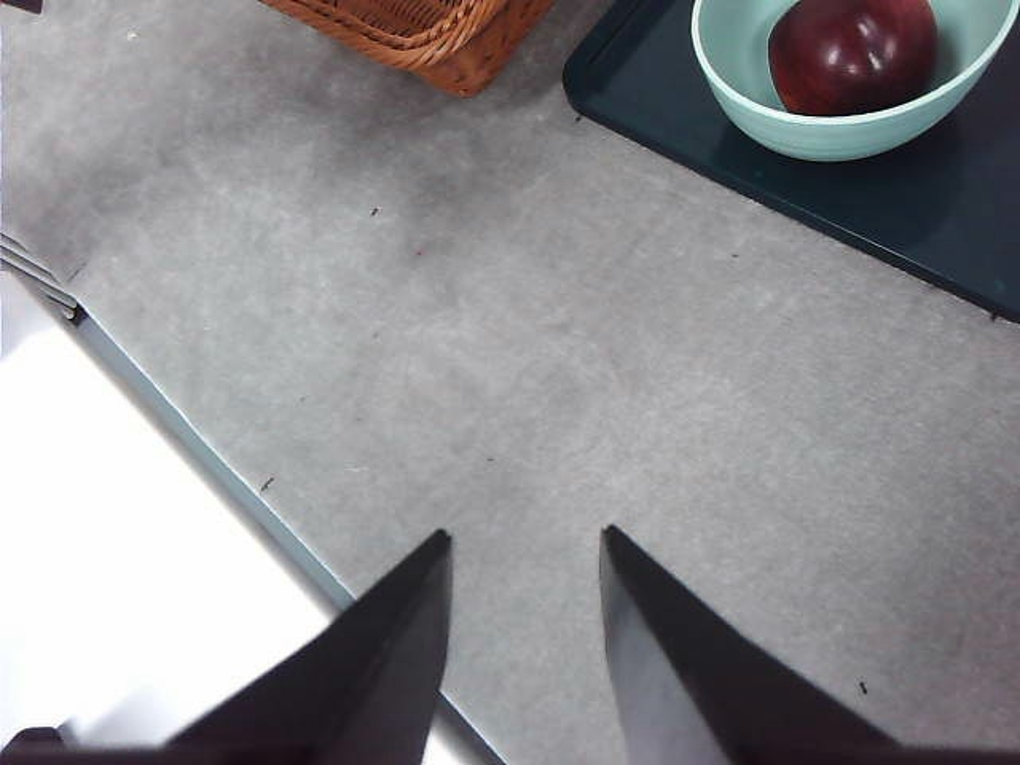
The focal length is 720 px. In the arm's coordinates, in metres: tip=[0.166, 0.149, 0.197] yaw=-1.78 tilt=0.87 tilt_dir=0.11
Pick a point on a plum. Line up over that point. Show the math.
Plum: at (853, 53)
Where the gripper would land: (680, 648)
Error right in the image ≈ 0.092 m
Error up in the image ≈ 0.210 m
Image right, in the arm's axes = (cos(yaw), sin(yaw)) = (cos(-1.78), sin(-1.78)) = (-0.208, -0.978)
Image up, in the arm's axes = (-sin(yaw), cos(yaw)) = (0.978, -0.208)
Move = error right * image right + error up * image up = 0.092 * (-0.208, -0.978) + 0.210 * (0.978, -0.208) = (0.186, -0.134) m
Goal = tip + move = (0.166, 0.149) + (0.186, -0.134) = (0.352, 0.015) m
Distance to move = sqrt(0.186^2 + (-0.134)^2) = 0.229 m
Lined up to begin with (within 0.02 m)? 0.229 >= 0.02, so no
